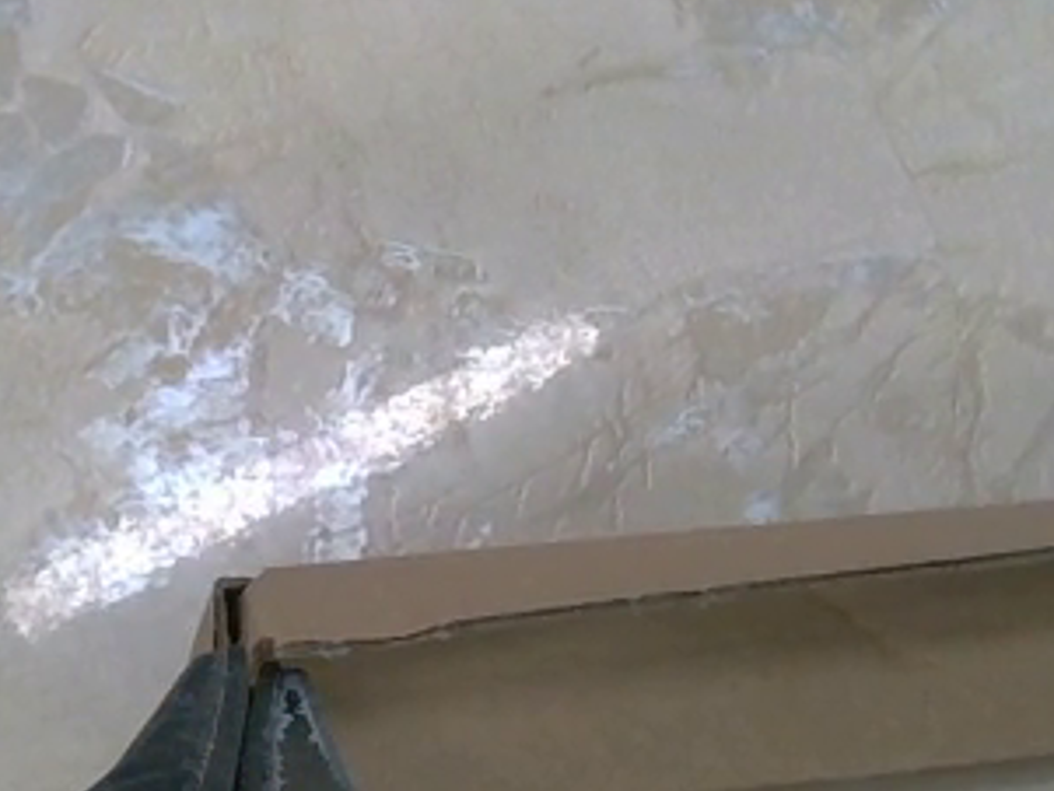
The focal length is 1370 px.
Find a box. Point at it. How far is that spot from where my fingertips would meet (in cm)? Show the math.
Where the fingertips would meet: pixel (251, 699), depth ≈ 14.8 cm
Box: pixel (737, 663), depth ≈ 16.6 cm
Ahead = object depth − fingertip depth = 16.6 − 14.8 = 1.8 cm
Right of the fingertips ≈ 5.8 cm
Down from the fingertips ≈ -0.1 cm
Total distance = √(ahead² + right² + down²) = √(1.8² + 5.8² + (-0.1)²) = 6.1 cm
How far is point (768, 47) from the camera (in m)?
0.344
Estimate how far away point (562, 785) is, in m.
0.161
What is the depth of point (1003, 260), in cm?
34.0
